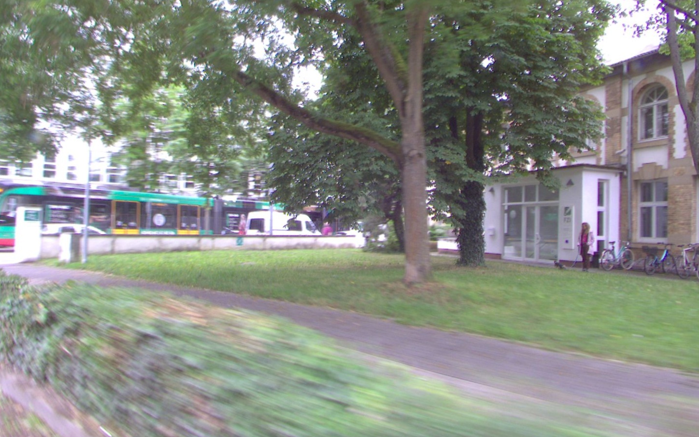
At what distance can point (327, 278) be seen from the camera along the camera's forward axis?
420 inches

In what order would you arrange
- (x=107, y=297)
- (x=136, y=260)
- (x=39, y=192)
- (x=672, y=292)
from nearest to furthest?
1. (x=107, y=297)
2. (x=672, y=292)
3. (x=136, y=260)
4. (x=39, y=192)

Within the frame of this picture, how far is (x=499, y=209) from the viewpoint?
73.7 ft

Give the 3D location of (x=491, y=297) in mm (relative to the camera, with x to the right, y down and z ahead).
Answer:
(2558, 1378, 8778)

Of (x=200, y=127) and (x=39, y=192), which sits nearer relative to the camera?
(x=200, y=127)

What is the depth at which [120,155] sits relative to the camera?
42.2 m

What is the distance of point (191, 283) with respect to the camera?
10038mm

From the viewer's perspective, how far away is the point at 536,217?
67.4ft

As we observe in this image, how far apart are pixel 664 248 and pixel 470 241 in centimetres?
747

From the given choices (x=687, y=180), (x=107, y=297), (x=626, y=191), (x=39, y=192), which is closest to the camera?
(x=107, y=297)

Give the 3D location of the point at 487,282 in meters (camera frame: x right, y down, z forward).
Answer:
(3.07, 1.38, 10.85)

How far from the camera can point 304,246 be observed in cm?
2620

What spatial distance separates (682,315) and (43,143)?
1152 cm

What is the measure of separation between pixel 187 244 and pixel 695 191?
63.3 ft

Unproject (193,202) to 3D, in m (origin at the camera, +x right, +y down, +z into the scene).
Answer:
(-10.11, -0.97, 30.40)

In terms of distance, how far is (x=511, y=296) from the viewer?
8970 millimetres

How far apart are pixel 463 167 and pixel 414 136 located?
4589 mm

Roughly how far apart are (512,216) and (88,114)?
1734cm

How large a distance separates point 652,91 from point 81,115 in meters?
19.7

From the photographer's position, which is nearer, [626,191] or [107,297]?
[107,297]

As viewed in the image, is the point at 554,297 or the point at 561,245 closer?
the point at 554,297

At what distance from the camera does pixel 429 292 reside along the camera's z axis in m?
8.41

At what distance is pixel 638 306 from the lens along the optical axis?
8078 mm
